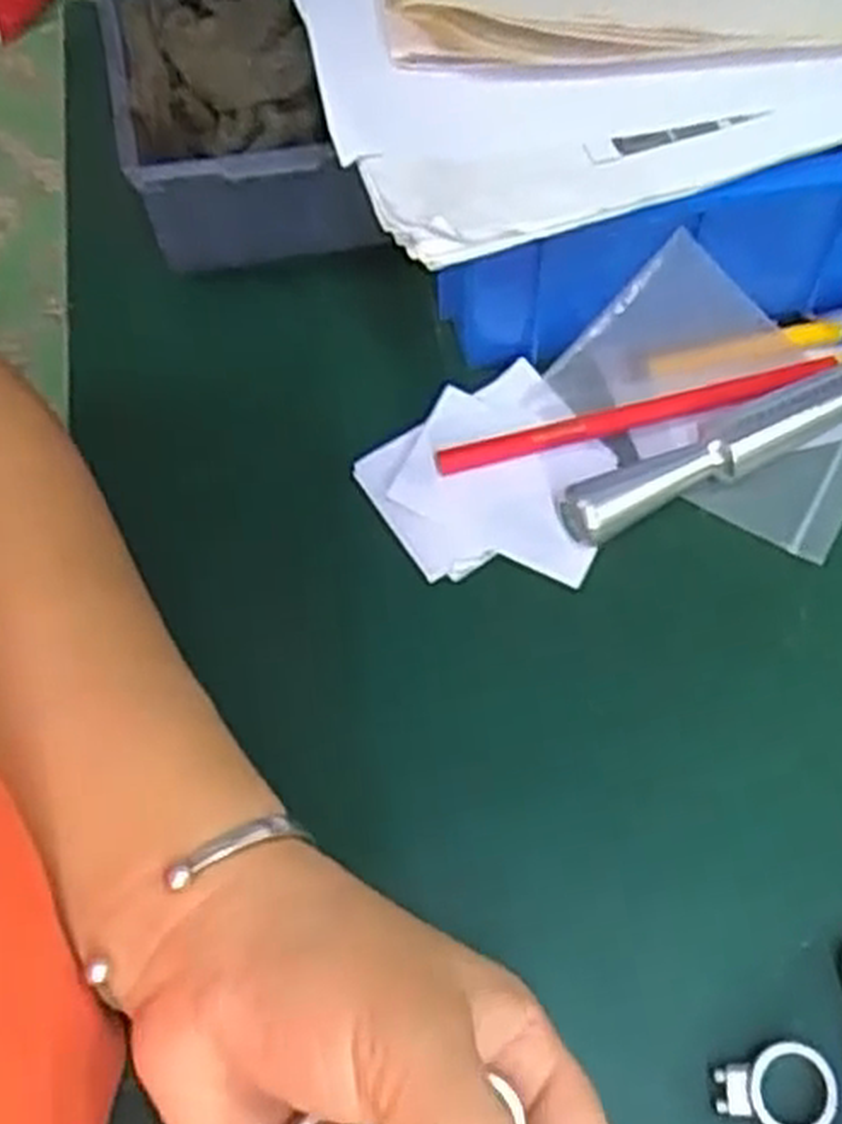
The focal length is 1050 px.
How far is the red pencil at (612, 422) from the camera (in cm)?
38.7
